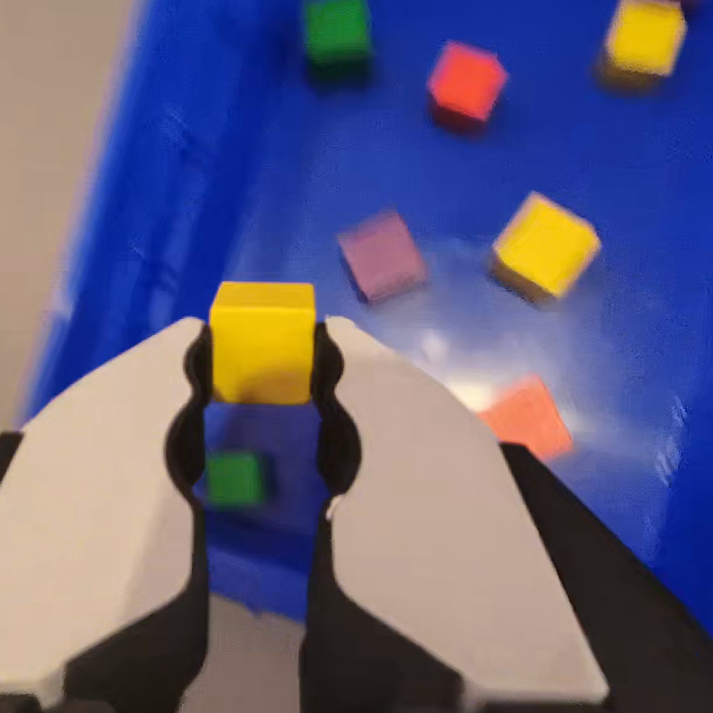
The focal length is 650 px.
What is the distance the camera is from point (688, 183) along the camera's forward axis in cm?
26.8

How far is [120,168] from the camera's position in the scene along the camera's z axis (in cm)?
18.5

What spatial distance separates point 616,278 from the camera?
26.5 cm

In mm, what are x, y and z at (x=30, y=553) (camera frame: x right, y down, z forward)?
(-38, 23, 70)

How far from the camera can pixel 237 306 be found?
12.4cm

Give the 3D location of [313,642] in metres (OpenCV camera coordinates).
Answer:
(-0.006, 0.035, 0.078)

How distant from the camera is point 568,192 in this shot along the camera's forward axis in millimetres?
271

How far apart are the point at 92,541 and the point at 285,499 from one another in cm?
19.6

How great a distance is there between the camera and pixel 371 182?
0.278m

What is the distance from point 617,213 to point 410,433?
0.204 metres

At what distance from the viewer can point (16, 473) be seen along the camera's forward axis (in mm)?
80

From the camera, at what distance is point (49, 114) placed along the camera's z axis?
0.969ft

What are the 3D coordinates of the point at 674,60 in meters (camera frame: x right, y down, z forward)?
(0.118, -0.113, 0.275)

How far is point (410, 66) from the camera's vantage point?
28.3 cm
